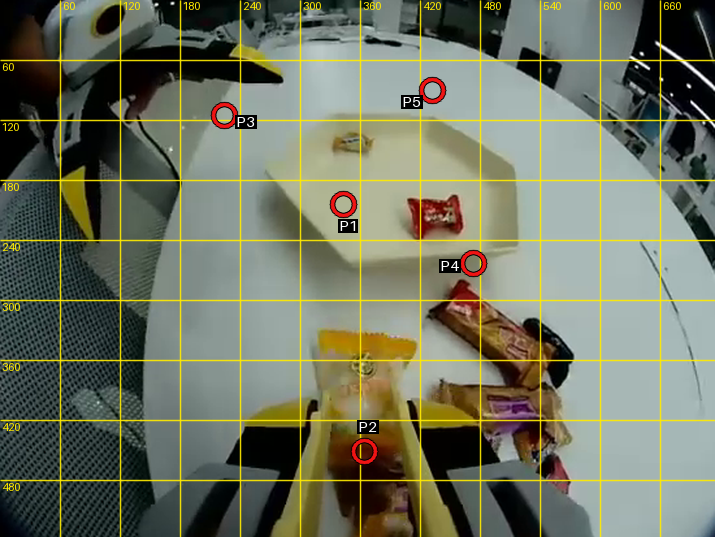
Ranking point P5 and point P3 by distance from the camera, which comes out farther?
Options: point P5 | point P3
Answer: point P5
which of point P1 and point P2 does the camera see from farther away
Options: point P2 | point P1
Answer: point P1
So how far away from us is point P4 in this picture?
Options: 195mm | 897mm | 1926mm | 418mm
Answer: 195mm
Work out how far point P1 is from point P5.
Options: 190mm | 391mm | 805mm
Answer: 391mm
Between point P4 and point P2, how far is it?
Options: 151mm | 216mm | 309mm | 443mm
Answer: 151mm
